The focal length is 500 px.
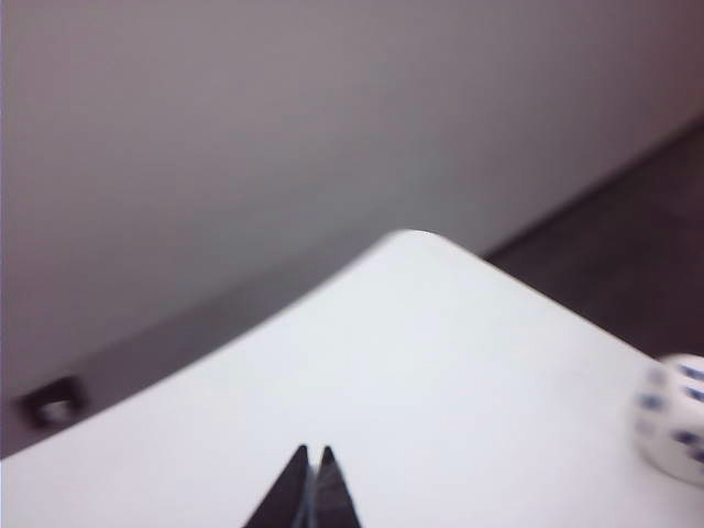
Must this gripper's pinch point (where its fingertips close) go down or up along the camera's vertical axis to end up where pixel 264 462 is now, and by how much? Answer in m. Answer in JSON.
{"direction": "down", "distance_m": 0.134}

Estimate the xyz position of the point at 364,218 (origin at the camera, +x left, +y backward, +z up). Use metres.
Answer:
(-0.007, -1.108, 0.105)

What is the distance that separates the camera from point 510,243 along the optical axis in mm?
1662

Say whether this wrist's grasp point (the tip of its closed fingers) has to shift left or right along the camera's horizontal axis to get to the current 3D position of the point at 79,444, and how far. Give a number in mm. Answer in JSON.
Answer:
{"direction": "left", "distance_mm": 239}

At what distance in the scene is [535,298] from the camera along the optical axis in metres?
0.63

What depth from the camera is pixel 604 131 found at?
5.505ft

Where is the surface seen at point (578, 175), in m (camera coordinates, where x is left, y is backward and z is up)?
(-0.741, -1.716, 0.308)

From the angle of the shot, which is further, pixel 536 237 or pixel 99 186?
pixel 536 237

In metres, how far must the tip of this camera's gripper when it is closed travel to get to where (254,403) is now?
0.41

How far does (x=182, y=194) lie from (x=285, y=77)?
24.4 centimetres

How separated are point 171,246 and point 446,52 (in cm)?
64.6

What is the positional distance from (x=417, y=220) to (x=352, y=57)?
47.7 cm

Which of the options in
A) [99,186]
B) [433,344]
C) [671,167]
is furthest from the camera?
[671,167]

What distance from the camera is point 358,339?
55.9 cm

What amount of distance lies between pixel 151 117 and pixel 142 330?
369 millimetres

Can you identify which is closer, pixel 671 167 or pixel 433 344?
pixel 433 344

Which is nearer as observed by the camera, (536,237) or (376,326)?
(376,326)

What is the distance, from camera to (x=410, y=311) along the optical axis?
59.8 cm

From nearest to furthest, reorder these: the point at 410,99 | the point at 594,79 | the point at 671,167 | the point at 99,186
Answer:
the point at 99,186 → the point at 410,99 → the point at 594,79 → the point at 671,167

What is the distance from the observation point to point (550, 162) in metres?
1.52

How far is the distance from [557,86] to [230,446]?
4.097 ft

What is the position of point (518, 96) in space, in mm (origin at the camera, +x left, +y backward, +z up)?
(-385, -1228, 414)

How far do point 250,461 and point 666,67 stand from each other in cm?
194.4

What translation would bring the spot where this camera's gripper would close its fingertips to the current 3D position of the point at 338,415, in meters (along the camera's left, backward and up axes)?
(0.013, -0.385, -0.106)

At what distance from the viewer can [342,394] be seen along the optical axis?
499 millimetres

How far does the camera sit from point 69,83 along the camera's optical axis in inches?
23.14

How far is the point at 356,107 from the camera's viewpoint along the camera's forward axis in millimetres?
922
